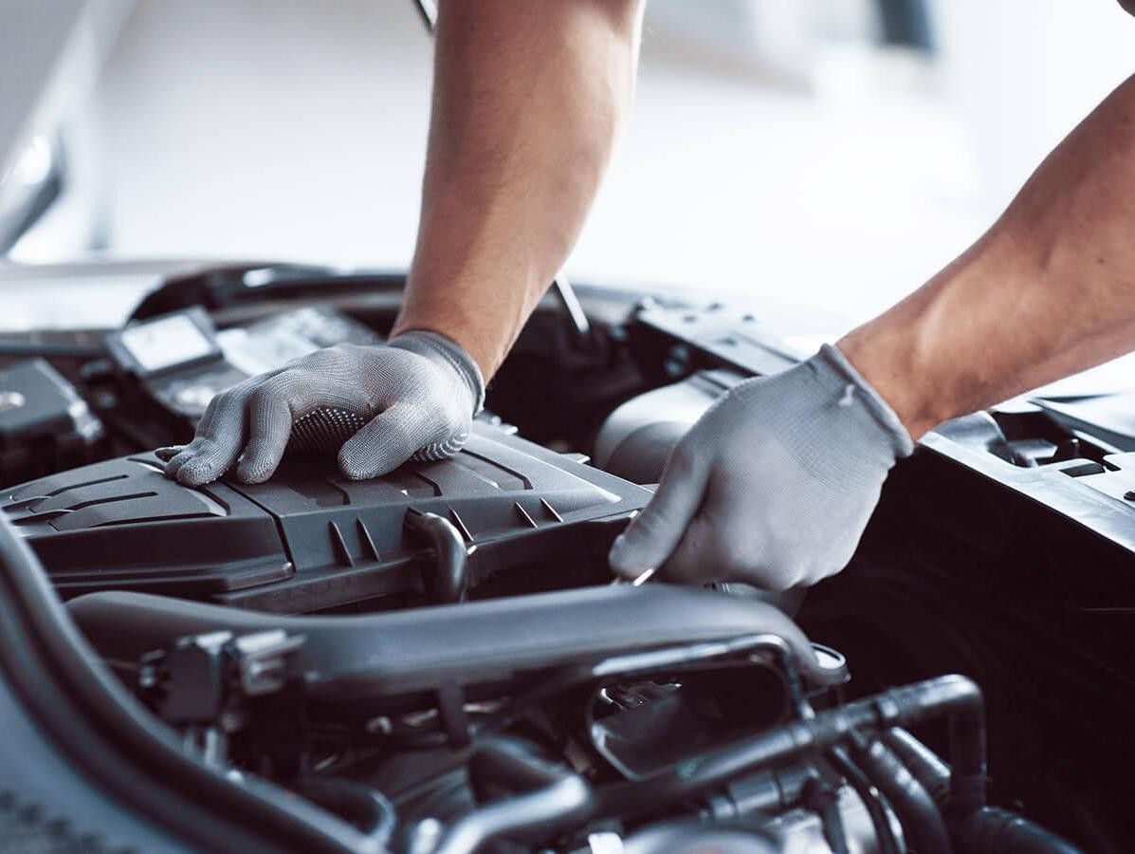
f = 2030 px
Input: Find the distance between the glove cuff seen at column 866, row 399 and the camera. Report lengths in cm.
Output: 106.8 centimetres
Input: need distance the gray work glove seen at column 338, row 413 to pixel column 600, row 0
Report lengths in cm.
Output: 40.3 centimetres
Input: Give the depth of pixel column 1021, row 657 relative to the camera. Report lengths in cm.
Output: 112.0 centimetres
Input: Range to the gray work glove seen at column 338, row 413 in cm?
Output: 116.9 centimetres
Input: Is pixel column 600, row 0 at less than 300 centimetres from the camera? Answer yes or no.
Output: yes
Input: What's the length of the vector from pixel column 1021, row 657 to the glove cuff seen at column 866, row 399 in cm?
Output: 17.7 centimetres
